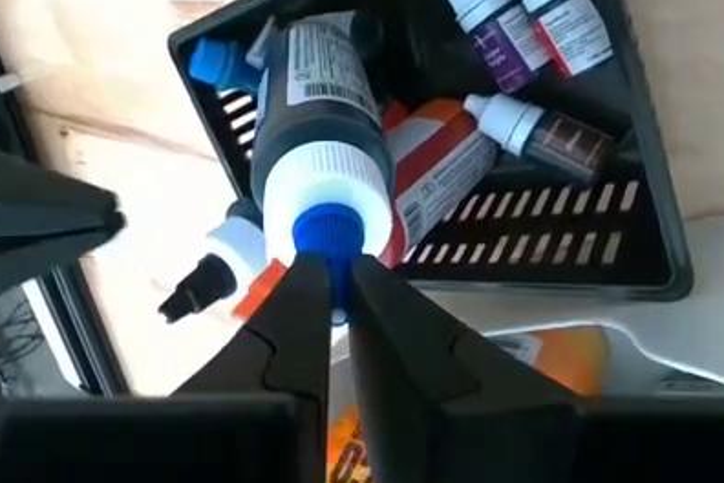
**Question:** distance from camera to the dark bottle near (x=538, y=134)?
**Answer:** 18.7 cm or so.

**Question:** How far are the black basket near (x=545, y=235) and the dark bottle near (x=538, y=134) from each other?
**Answer:** approx 3.2 cm

**Question:** How wide does the dark bottle near (x=538, y=134) measure?
**Answer:** Probably around 1.6 cm.

**Question:** What is the longest dimension of the dark bottle near (x=538, y=134)?
**Answer:** Best guess, 4.8 cm.

